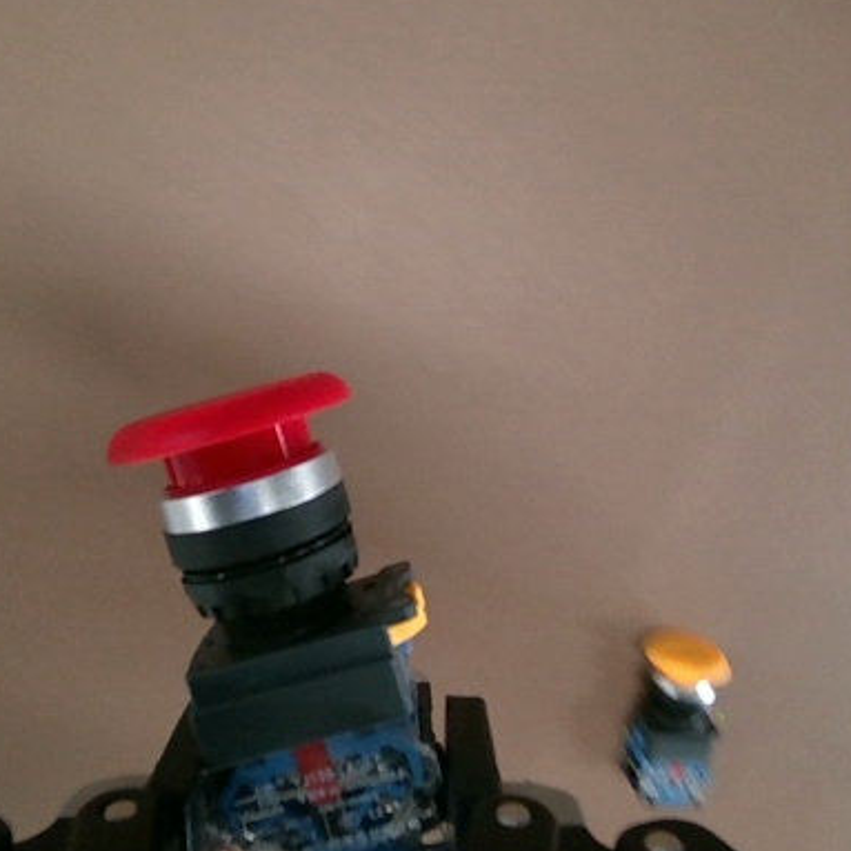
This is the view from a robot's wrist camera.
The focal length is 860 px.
How much does the orange-capped button measure along its longest side in millimeters? Just the number. 87
will need to grip the orange-capped button, how wide is it
Answer in millimeters. Just the number. 41
What is the distance between the camera and the orange-capped button in millimeters? Just the number. 420
